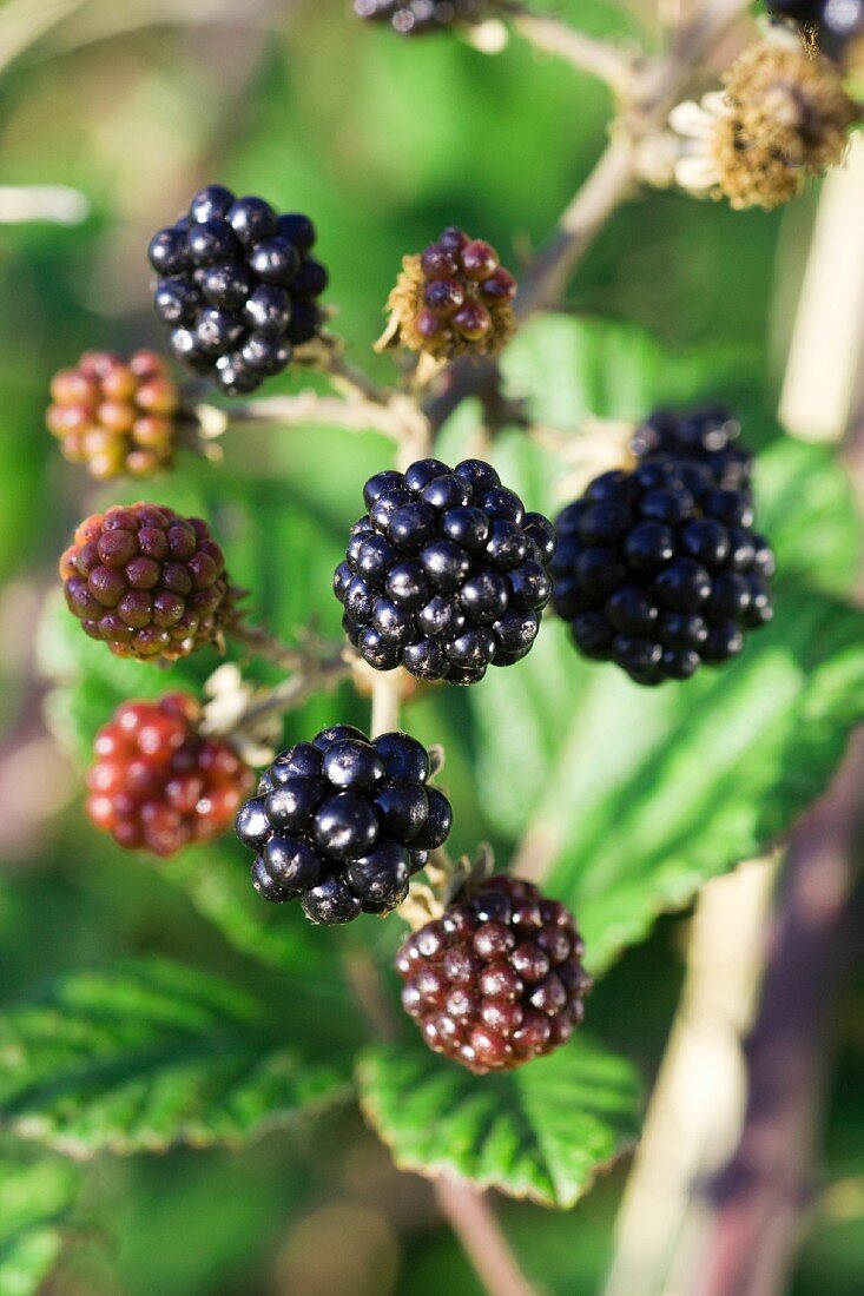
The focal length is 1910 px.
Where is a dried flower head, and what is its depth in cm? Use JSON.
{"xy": [765, 126], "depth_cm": 14.3}
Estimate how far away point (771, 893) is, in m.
0.200
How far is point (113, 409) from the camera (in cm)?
15.5
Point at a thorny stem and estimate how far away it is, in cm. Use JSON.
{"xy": [305, 415], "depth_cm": 15.1}
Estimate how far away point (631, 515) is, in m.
0.150
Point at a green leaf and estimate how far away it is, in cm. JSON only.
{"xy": [505, 1117], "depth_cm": 15.5}
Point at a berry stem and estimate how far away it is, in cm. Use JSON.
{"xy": [295, 691], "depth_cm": 14.7}
